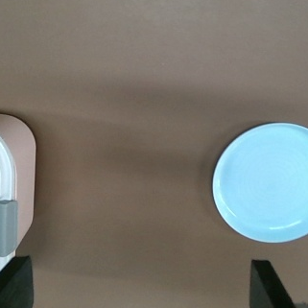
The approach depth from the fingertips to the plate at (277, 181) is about 37.7 centimeters.
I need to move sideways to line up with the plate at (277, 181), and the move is 17.4 centimeters right.
